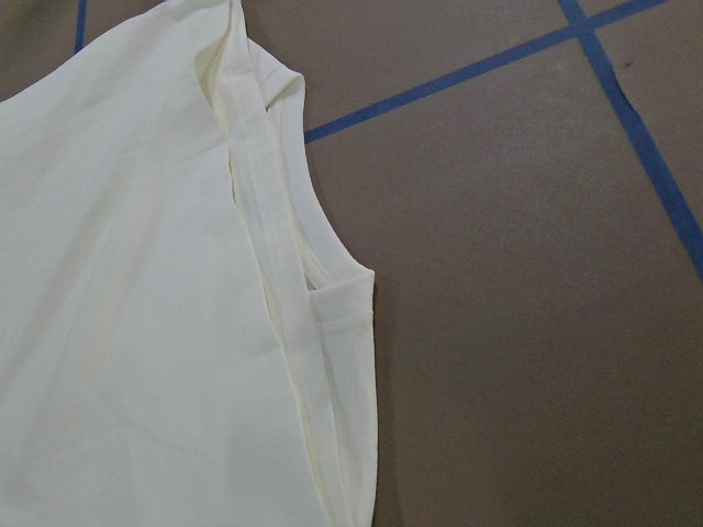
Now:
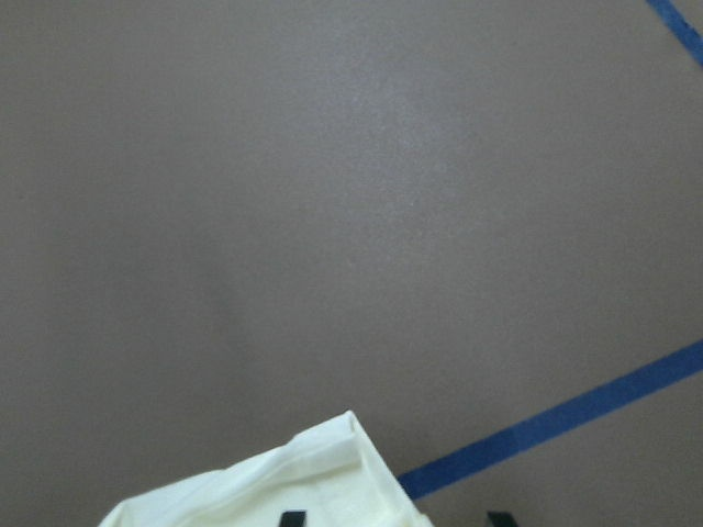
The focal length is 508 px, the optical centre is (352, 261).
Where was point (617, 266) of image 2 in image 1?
[420, 40]
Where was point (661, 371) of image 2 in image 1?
[424, 91]
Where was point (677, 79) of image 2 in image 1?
out of view
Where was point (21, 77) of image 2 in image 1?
out of view
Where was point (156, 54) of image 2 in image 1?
out of view
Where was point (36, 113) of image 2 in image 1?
out of view
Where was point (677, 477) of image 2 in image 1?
[413, 142]
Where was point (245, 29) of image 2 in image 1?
out of view
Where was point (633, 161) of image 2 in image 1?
out of view
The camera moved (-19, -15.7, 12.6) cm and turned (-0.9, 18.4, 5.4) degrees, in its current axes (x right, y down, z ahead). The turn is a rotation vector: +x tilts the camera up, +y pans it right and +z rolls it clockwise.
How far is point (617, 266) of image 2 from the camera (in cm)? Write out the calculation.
Same point in image 1: (420, 40)
Lens distortion: small
Corrected for the turn = (420, 40) rotated by (0.9, -18.4, -5.4) degrees = (233, 29)
Disparity in x = 233 - 617 = -384 px
Pixels from centre = 233 - 352 = -119 px
Depth = (focal length * move right - pixels from centre * move ahead) / disparity = (508 * (-19) - (-119) * 12.6) / (-384) = (-9652 - (-1499.4)) / (-384) = -8152.6 / (-384) = 21.2 cm
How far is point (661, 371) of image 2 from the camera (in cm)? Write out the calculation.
Same point in image 1: (424, 91)
Lens distortion: small
Corrected for the turn = (424, 91) rotated by (0.9, -18.4, -5.4) degrees = (242, 82)
Disparity in x = 242 - 661 = -419 px
Pixels from centre = 242 - 352 = -110 px
Depth = (focal length * move right - pixels from centre * move ahead) / disparity = (508 * (-19) - (-110) * 12.6) / (-419) = (-9652 - (-1386)) / (-419) = -8266 / (-419) = 19.7 cm
